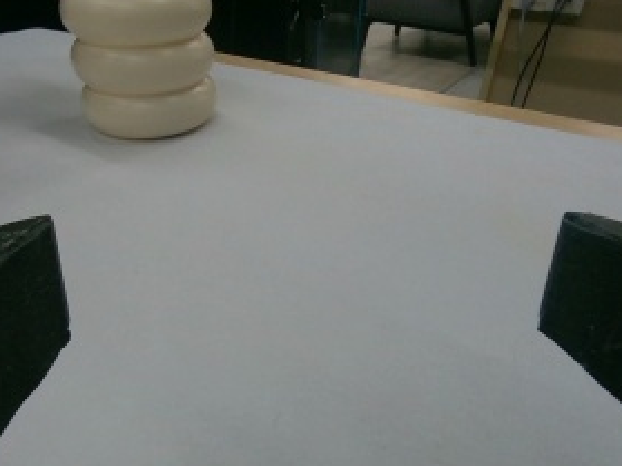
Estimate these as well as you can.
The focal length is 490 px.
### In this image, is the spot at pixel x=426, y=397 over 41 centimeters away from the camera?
no

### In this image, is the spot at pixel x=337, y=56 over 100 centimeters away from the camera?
yes

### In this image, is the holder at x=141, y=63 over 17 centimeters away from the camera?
yes

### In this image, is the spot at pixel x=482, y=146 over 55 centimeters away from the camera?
no

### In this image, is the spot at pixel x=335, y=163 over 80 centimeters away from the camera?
no

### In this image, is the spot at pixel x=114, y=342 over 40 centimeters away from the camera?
no

